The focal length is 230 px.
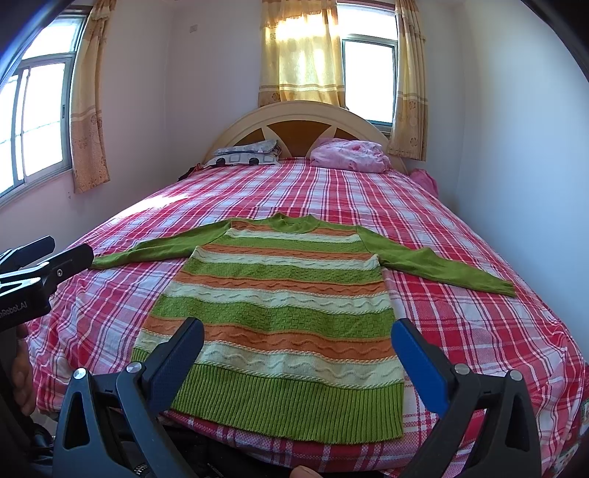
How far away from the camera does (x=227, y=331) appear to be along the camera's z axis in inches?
11.80

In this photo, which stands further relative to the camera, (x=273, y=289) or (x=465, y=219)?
(x=465, y=219)

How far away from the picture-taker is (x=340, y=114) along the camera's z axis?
162.3cm

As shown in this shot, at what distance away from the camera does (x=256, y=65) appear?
4.984 feet

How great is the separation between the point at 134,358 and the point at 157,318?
8.7 cm

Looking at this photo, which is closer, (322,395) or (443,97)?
(322,395)

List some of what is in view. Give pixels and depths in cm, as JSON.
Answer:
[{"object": "headboard", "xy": [302, 121], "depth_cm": 171.0}, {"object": "patterned pillow", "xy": [247, 154], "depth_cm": 163.3}]

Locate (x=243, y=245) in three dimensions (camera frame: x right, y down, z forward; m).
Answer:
(-0.123, -0.016, 0.533)

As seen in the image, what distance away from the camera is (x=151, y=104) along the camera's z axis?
1.52 meters

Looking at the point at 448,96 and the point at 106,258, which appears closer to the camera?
the point at 106,258

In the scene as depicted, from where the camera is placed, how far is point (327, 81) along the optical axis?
1529mm

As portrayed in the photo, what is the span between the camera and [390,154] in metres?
1.71

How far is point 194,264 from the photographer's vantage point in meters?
0.46

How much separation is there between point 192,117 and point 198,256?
6.815 feet

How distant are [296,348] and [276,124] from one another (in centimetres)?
194.1

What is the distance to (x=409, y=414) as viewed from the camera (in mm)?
192

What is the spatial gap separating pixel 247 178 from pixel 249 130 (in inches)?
36.95

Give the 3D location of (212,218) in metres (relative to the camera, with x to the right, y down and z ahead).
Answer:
(-0.266, -0.109, 0.695)
